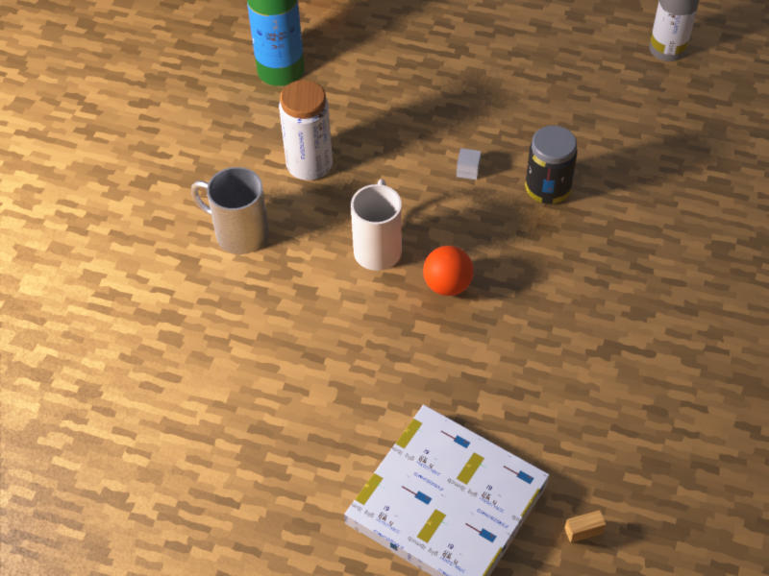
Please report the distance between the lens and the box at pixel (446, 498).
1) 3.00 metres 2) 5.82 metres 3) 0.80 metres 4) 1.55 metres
4
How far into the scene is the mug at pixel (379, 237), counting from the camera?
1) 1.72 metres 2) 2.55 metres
1
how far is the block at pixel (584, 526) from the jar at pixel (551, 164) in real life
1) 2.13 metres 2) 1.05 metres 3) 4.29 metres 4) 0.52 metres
4
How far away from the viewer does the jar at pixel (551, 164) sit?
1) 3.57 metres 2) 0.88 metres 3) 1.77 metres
3
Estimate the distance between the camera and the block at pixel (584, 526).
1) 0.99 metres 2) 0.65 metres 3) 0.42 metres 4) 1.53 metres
4
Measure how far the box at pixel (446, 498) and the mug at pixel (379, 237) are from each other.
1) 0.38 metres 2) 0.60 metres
1
